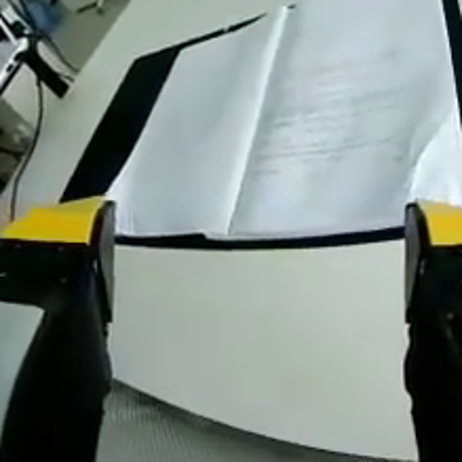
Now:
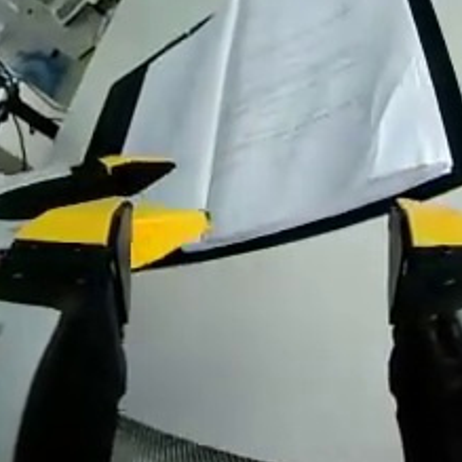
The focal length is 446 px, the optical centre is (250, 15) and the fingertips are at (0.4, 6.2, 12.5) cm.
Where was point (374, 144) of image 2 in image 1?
[408, 181]
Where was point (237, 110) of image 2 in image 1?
[277, 121]
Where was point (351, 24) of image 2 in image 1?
[397, 67]
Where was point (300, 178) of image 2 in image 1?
[334, 196]
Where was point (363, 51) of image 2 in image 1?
[406, 96]
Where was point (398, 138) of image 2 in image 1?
[429, 179]
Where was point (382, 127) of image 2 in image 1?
[418, 169]
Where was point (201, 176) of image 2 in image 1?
[234, 173]
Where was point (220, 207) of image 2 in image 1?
[251, 206]
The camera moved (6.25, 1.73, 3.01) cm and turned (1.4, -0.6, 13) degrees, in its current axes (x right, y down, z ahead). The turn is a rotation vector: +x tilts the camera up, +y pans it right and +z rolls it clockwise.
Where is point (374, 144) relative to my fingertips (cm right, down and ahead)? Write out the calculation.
In image 1: (408, 181)
Lens distortion: too large to triangulate
Depth by eye ≈ 24.5 cm
Right of the camera ≈ 7.2 cm
Down from the camera ≈ 7.5 cm
Offset = (right, down, depth) - fingertips = (7.2, 7.5, 24.5) - (0.4, 6.2, 12.5) = (6.8, 1.3, 12.0) cm
Between the fingers? no
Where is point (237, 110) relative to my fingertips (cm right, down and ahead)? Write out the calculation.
In image 1: (277, 121)
Lens distortion: small
Corrected for the turn = (277, 121) rotated by (-1.4, 0.6, -13) degrees = (306, 123)
Parallax in x = 306 - 237 = 69 px
Pixels from centre = 306 - 250 = 56 px
Depth = (focal length · move right - pixels from centre · move ahead) / parallax = (446 · 6.25 - 56 · 3.01) / 69 = (2787.5 - 168.56) / 69 = 2618.94 / 69 = 38.0 cm
Right of the camera = (x - centre x) · depth / focal length = (237 - 250) · 38.0 / 446 = -1.1 cm
Down from the camera = (y - centre y) · depth / focal length = (110 - 15) · 38.0 / 446 = 8.1 cm
Offset = (right, down, depth) - fingertips = (-1.1, 8.1, 38.0) - (0.4, 6.2, 12.5) = (-1.5, 1.9, 25.5) cm
Between the fingers? no
